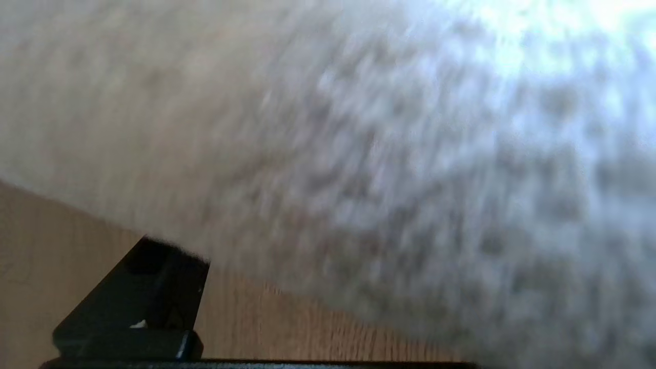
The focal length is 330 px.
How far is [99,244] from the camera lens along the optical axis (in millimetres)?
262

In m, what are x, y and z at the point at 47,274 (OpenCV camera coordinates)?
(-0.265, 0.083, 0.305)

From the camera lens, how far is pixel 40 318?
0.314 meters

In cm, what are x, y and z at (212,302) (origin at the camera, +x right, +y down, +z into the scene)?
(-7.4, 7.3, 20.6)

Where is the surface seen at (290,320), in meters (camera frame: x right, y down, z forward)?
(-0.022, 0.073, 0.179)

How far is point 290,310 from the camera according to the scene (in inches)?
7.05

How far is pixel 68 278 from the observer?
286 millimetres

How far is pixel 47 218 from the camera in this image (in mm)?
301

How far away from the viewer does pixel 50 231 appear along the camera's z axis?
0.298 m

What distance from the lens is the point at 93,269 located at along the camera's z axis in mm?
267

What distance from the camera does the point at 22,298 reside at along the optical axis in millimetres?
332

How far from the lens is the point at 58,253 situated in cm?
29.2
